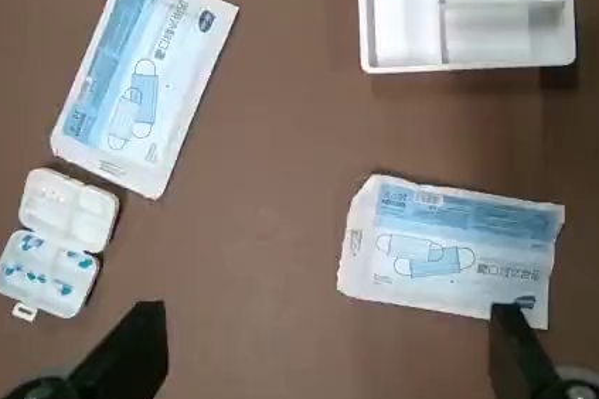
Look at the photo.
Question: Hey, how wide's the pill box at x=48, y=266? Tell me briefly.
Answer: The real width of the pill box at x=48, y=266 is roughly 4.3 in.

